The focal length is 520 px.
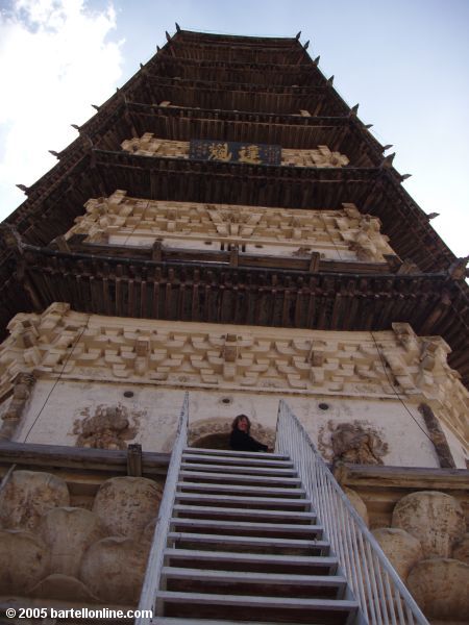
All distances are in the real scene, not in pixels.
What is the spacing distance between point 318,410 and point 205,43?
23.1 m

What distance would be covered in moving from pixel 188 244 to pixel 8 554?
26.3 ft

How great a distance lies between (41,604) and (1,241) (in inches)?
299

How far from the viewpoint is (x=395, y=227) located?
1151 centimetres

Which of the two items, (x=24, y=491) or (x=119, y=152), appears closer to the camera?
(x=24, y=491)

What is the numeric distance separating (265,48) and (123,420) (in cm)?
2354

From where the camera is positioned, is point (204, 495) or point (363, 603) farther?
point (204, 495)

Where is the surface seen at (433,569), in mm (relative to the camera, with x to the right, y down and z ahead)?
(1308, 1693, 3453)

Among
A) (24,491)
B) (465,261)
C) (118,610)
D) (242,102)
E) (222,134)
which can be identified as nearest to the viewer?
(118,610)

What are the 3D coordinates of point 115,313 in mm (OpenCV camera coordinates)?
(-1866, 8, 8195)

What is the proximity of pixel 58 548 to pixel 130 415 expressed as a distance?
3.16 m

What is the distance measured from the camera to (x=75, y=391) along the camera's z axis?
6875mm

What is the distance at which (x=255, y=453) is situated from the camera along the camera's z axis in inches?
189

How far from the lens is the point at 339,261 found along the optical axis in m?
9.00

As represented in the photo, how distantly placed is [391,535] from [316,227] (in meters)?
9.03

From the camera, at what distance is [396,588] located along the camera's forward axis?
2463mm

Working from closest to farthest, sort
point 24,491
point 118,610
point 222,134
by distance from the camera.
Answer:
point 118,610
point 24,491
point 222,134

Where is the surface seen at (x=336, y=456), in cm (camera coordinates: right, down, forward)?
(121, 172, 625)

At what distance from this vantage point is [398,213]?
1143 cm

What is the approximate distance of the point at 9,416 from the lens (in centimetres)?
629

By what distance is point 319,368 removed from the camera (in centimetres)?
742

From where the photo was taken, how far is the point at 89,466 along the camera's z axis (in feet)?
13.8

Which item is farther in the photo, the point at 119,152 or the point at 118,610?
the point at 119,152
